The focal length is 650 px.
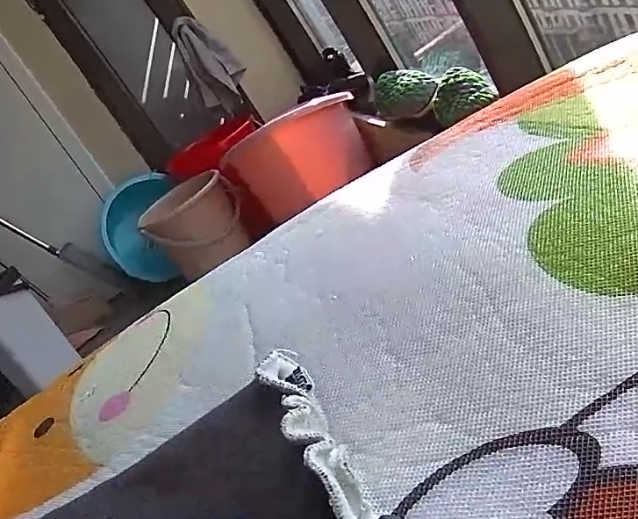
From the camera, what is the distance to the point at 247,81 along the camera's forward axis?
2.185 meters

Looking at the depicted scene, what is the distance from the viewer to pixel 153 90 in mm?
2138

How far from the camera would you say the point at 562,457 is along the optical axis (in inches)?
5.66

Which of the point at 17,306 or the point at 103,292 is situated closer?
the point at 17,306

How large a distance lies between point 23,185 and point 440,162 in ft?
6.690

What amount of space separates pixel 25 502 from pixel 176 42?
2.069 m

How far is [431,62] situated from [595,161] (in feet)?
4.154

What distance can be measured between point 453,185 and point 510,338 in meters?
0.105

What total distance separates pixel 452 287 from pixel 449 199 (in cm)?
6.1

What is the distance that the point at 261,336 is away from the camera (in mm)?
261

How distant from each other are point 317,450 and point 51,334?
6.082 feet

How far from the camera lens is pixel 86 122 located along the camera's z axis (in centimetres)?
210.7

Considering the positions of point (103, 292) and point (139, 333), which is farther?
point (103, 292)

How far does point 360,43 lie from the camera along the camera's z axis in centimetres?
159.3

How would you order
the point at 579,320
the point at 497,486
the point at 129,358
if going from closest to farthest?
the point at 497,486
the point at 579,320
the point at 129,358

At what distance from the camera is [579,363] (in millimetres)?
161

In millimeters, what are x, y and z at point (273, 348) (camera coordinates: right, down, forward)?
(-17, 34, 250)

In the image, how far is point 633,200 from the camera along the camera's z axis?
20.2 cm

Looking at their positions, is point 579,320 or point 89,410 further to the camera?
point 89,410

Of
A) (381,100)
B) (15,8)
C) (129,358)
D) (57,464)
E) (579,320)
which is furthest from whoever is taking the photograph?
(15,8)

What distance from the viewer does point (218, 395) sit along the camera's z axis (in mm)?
245

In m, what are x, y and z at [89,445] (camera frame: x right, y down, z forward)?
(-0.099, 0.079, 0.265)

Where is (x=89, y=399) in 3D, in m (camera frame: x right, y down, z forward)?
(-0.109, 0.065, 0.294)
